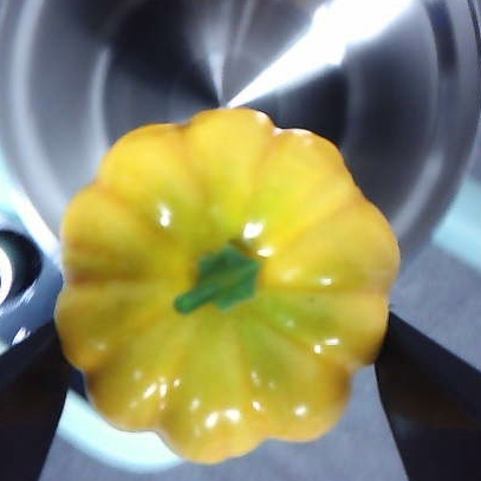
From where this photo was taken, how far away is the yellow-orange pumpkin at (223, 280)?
0.11m
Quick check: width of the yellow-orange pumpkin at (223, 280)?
0.07m
